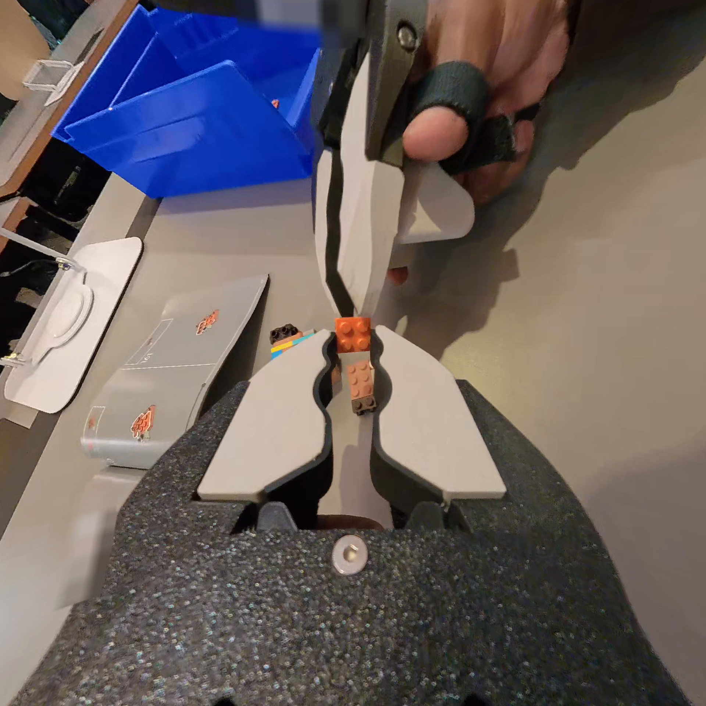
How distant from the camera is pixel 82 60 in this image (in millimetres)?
1300

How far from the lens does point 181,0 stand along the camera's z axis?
124 mm

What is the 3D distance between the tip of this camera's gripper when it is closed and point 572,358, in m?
0.117

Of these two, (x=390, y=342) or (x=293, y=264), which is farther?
(x=293, y=264)

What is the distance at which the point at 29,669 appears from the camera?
22.1 centimetres

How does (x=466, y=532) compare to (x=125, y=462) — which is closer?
(x=466, y=532)

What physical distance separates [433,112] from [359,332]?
0.085m

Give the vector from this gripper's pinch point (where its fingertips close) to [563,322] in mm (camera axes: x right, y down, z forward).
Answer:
(116, -7, 18)

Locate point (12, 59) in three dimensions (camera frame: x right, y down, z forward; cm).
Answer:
(-138.8, -119.9, 120.8)

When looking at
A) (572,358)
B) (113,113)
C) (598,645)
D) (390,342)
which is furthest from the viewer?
(113,113)

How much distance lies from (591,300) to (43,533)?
1.508 ft

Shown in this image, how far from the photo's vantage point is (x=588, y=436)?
0.465 ft

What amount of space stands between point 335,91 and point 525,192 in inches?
5.42

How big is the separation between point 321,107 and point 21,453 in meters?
0.451

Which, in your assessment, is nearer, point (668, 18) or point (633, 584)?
point (633, 584)

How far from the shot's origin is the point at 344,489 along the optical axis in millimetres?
177

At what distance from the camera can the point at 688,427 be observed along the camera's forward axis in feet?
0.425

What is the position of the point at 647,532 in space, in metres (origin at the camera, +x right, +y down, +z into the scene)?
(0.123, 0.075, 0.124)

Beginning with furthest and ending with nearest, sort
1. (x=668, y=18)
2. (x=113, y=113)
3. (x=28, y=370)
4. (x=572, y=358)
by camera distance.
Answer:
1. (x=28, y=370)
2. (x=113, y=113)
3. (x=668, y=18)
4. (x=572, y=358)

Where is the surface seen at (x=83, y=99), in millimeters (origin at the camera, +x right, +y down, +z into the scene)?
(-306, -288, 336)

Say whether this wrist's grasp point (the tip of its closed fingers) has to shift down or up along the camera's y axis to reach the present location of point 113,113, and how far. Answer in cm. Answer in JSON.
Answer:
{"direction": "up", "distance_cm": 20.6}

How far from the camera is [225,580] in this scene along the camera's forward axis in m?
0.047

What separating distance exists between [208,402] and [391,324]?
16.1 cm

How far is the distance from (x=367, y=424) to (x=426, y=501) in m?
0.122

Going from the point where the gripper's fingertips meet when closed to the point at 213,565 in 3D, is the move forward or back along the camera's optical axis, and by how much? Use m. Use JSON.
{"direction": "back", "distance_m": 0.096}

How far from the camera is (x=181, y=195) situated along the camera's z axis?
1.242ft

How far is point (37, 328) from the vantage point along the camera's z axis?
401 mm
